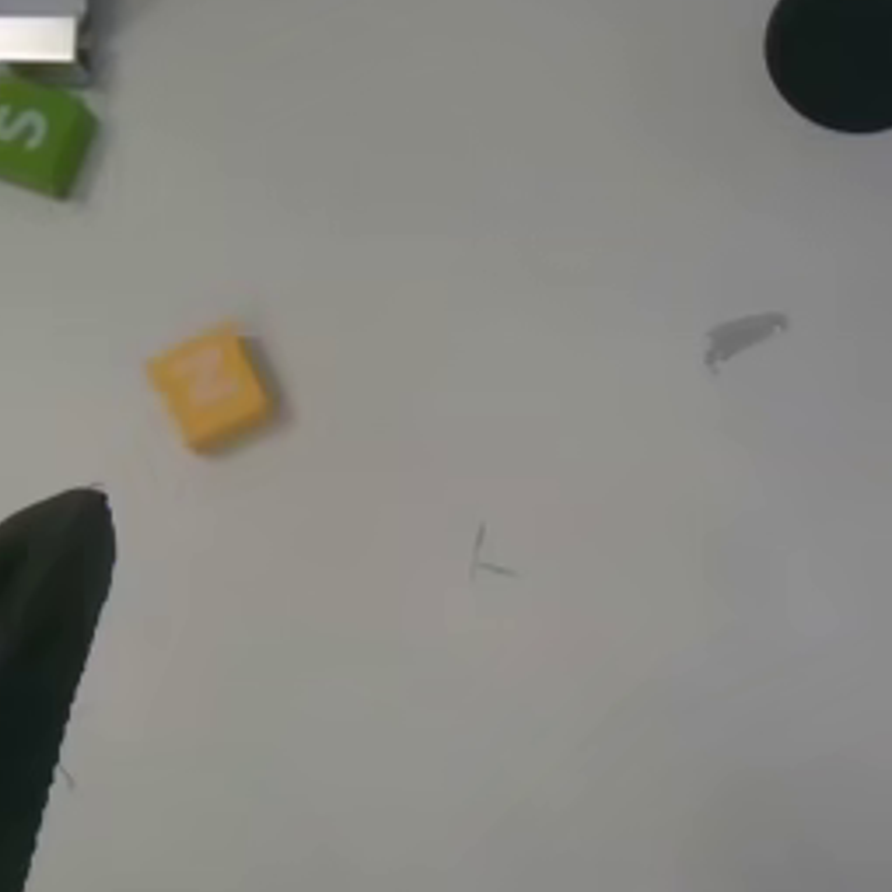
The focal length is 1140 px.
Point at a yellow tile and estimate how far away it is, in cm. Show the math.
Position in the image: (211, 386)
Endpoints: (188, 345), (235, 435)
Apparent size = sqrt((235 - 188)^2 + (435 - 345)^2) = 102 px
True size ≈ 3.2 cm
Distance = focal length * true size / apparent size = 1140 * 3.2 / 102 = 35.8 cm
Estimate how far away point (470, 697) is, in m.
0.35
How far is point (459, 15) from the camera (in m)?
0.37
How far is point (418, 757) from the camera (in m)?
0.34
